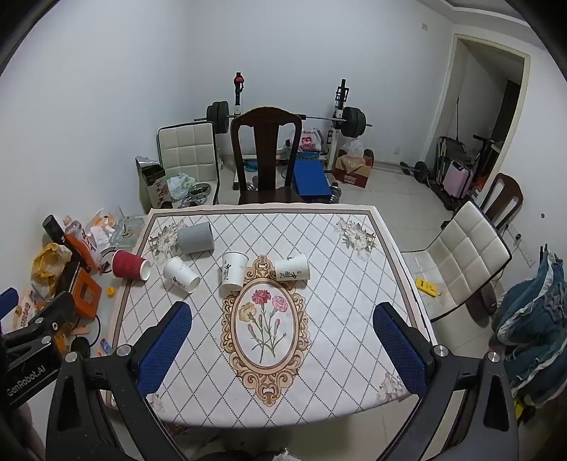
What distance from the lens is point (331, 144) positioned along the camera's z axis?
2124 mm

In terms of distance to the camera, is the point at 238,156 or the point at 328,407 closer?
the point at 328,407

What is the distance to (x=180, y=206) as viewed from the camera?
121.4 cm

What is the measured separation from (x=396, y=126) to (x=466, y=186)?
1164 mm

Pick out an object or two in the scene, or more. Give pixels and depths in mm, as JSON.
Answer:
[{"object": "red ribbed cup", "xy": [130, 265], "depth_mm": 509}, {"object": "grey cup", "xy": [195, 237], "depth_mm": 589}, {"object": "barbell rack", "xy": [338, 113], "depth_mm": 1841}]

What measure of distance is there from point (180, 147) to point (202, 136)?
0.17m

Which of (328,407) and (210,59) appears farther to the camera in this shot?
(210,59)

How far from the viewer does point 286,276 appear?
1.832 feet

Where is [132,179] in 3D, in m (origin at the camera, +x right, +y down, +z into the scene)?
(-0.815, -0.336, 0.957)

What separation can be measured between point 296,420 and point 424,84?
10.267 ft

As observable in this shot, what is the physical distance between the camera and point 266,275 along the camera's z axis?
601mm

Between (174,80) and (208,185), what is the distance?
1015mm

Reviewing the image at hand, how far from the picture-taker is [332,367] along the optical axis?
1.438 feet

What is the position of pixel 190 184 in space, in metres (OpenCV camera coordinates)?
(-0.594, -0.368, 1.300)

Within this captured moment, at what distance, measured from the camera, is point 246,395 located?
386 millimetres

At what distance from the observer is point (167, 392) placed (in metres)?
0.36

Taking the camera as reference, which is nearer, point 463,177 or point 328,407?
point 328,407

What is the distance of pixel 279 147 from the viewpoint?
2215 mm
